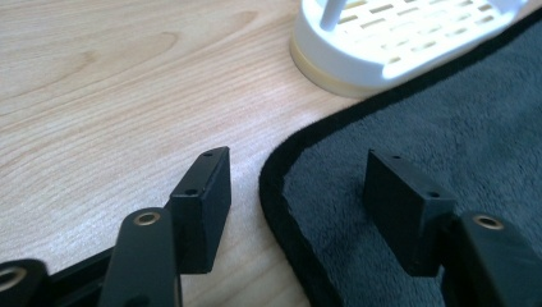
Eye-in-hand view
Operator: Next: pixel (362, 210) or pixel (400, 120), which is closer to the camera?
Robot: Pixel (362, 210).
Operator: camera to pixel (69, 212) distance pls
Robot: 9.8 centimeters.
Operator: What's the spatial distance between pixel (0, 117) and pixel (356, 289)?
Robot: 15.4 centimeters.
